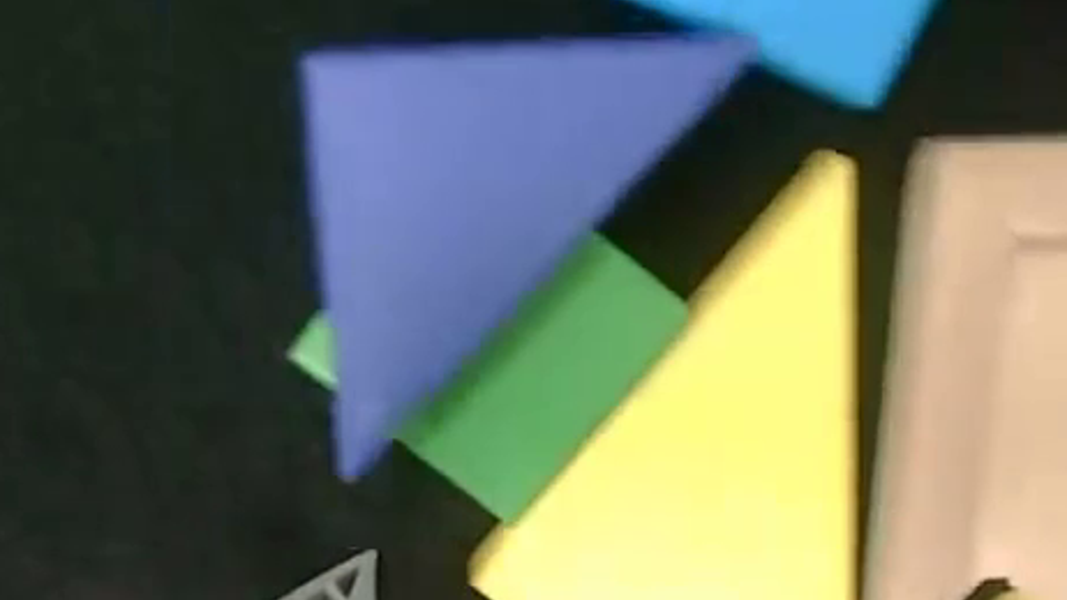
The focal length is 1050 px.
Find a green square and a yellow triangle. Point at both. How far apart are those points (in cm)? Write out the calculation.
Green square: pixel (555, 370), depth ≈ 12.5 cm
Yellow triangle: pixel (684, 559), depth ≈ 13.6 cm
Offset across the image ≈ 3.0 cm
Depth offset = 13.6 − 12.5 = 1.1 cm
Distance = √(offset across the image² + depth offset²) = √(3.0² + 1.1²) = 3.2 cm
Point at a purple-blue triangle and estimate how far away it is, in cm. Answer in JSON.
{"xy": [469, 160], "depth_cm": 10.9}
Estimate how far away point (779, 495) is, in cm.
13.4
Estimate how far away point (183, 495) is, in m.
0.14
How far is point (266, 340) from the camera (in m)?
0.13
